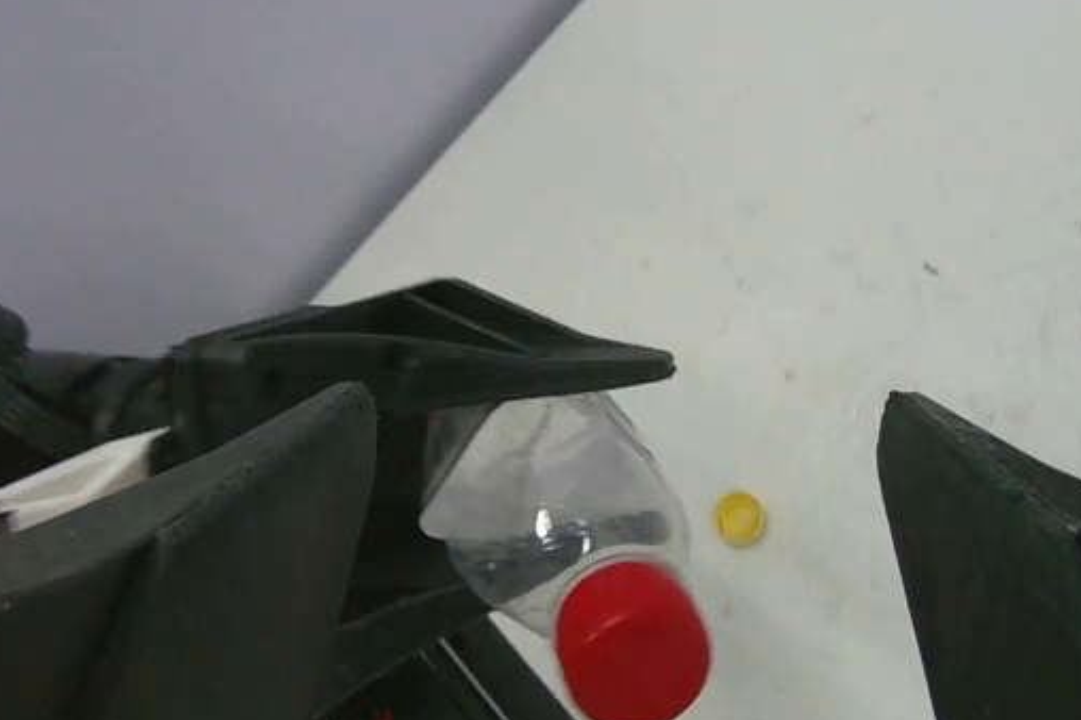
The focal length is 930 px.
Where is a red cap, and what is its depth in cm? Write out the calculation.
Location: (633, 646)
Opposite edges: (561, 669), (701, 623)
Size in pixels = √((701 - 561)² + (669 - 623)²) = 147 px
Physical size ≈ 2.9 cm
Distance = focal length × physical size / size in pixels = 930 × 2.9 / 147 = 18.3 cm
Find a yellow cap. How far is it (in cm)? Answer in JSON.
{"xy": [739, 514], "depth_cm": 55.3}
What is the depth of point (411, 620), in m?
0.241
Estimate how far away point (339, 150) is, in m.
0.719
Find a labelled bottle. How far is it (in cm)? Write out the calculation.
Location: (552, 503)
Opposite edges: (500, 611), (661, 478)
Size in pixels = √((661 - 500)² + (611 - 478)²) = 209 px
Physical size ≈ 5.3 cm
Distance = focal length × physical size / size in pixels = 930 × 5.3 / 209 = 23.6 cm
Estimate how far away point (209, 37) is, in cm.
60.6
